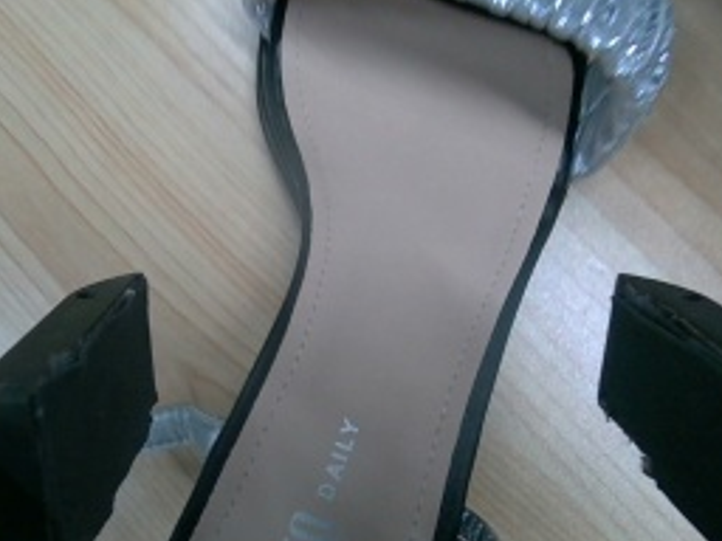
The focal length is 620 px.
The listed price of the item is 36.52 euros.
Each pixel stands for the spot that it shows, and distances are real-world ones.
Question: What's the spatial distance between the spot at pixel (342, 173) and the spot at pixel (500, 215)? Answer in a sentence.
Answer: My estimate is 43 mm.

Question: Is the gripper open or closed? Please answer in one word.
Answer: Open

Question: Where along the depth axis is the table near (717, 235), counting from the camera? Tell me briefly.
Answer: Depth: 171 mm.

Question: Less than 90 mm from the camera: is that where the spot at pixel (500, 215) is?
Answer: No.

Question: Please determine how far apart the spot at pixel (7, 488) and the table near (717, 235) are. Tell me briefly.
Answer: Approximately 175 mm.

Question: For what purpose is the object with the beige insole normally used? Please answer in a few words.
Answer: Wearing on the foot

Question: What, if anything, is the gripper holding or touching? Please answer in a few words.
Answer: Nothing

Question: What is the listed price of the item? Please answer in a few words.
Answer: 36.52 euros

